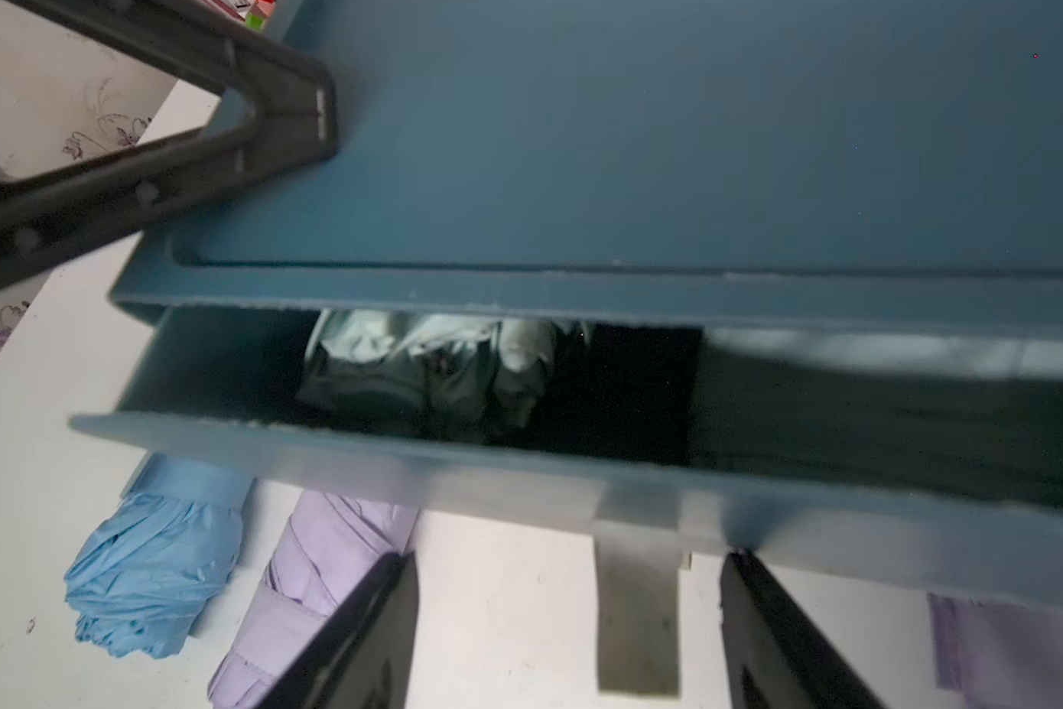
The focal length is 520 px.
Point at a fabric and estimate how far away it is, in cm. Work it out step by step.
Location: (147, 572)
Endpoints: (107, 520), (215, 595)
Span in the image = sqrt((215 - 107)**2 + (595 - 520)**2) = 131 px
Actual span ~ 6.6 cm
Distance from the camera = focal length * actual span / span in the image = 520 * 6.6 / 131 = 26.2 cm
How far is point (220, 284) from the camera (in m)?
0.087
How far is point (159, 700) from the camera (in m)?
0.278
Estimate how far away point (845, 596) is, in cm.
22.3
